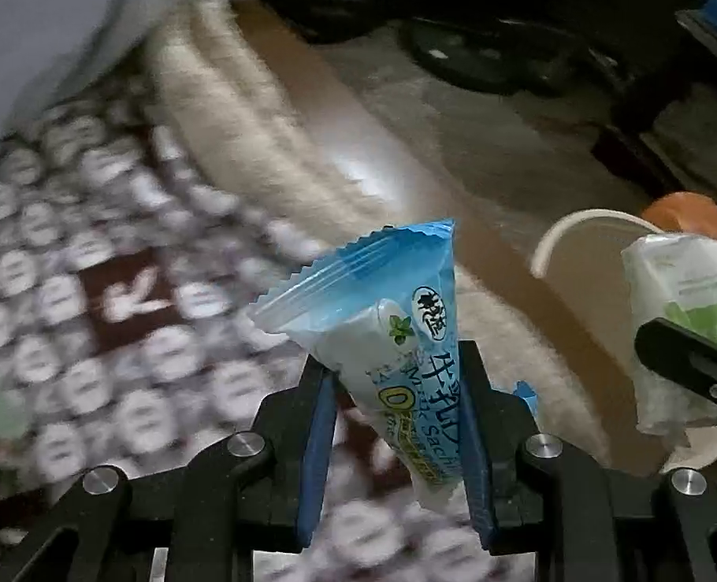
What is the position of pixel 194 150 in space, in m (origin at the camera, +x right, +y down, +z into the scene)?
(-0.092, -0.076, 0.251)

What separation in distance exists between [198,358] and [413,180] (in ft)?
0.547

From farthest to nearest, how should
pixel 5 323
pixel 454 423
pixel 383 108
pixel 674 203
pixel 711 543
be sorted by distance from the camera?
pixel 383 108 > pixel 674 203 > pixel 5 323 > pixel 454 423 > pixel 711 543

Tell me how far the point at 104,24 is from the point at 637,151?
109.0 cm

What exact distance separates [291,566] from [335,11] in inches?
43.71

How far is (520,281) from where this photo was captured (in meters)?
0.271

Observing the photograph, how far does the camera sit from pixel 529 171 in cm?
98.8

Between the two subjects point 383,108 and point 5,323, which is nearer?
point 5,323

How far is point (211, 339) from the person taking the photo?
0.749 feet

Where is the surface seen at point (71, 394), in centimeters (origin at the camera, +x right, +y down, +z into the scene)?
(-14.1, 5.4, 20.5)

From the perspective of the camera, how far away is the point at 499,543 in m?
0.070

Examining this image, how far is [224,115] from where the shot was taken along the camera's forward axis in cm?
23.8

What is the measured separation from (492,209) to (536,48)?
63.0 cm

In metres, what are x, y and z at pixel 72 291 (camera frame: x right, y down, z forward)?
(-0.156, 0.004, 0.233)

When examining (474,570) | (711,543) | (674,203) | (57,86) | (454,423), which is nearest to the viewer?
(711,543)

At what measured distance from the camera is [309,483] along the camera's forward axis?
82 mm

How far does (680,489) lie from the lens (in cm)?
6.5

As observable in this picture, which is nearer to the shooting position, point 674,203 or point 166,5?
point 166,5

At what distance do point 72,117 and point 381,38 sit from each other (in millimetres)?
1052

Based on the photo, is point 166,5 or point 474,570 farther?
point 166,5

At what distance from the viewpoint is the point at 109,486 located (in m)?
0.073

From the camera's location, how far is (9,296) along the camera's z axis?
224mm

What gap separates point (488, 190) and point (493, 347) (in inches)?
30.57
